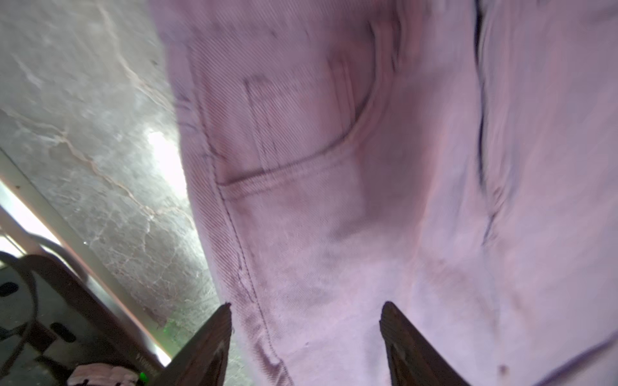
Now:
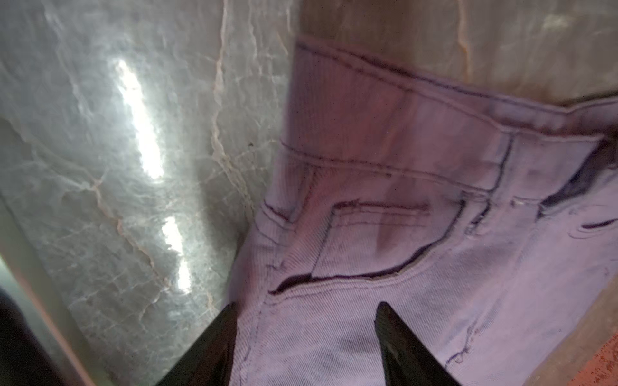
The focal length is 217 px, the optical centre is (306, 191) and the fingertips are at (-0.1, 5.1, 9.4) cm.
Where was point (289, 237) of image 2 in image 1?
[207, 120]
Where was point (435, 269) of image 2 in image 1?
[386, 119]
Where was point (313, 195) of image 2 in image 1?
[211, 72]
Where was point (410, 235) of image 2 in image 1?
[336, 92]
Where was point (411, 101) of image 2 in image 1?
out of view
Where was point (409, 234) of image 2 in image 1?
[334, 91]
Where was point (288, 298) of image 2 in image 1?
[249, 195]
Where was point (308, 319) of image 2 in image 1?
[284, 218]
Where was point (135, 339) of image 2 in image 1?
[149, 271]
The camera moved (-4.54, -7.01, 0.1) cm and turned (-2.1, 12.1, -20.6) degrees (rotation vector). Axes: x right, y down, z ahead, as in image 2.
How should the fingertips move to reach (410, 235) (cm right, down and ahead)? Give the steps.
In image 1: (336, 92)
Lens distortion: small
Corrected for the turn = (336, 92) rotated by (2.1, -12.1, 20.6) degrees = (325, 94)
Disparity in y = 94 − 235 = -141 px
Pixels from centre = 94 − 191 = -97 px
Depth = (focal length × move down − pixels from centre × move ahead) / disparity = (217 × (-7.01) − (-97) × 0.1) / (-141) = (-1521.17 − (-9.7)) / (-141) = -1511.47 / (-141) = 10.7 cm
Right of the camera ≈ 5.1 cm
Down from the camera ≈ 2.0 cm
Offset = (right, down, depth) − fingertips = (5.1, 2.0, 10.7) − (-0.1, 5.1, 9.4) = (5.2, -3.1, 1.3) cm
Would closing now pinch that exact spot? no
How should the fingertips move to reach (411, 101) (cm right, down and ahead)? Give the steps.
In image 1: out of view, so can't triangulate
Estimated depth ≈ 9.1 cm
Right of the camera ≈ 4.4 cm
Down from the camera ≈ -3.5 cm
Offset = (right, down, depth) − fingertips = (4.4, -3.5, 9.1) − (-0.1, 5.1, 9.4) = (4.5, -8.6, -0.3) cm
Would closing now pinch that exact spot? no
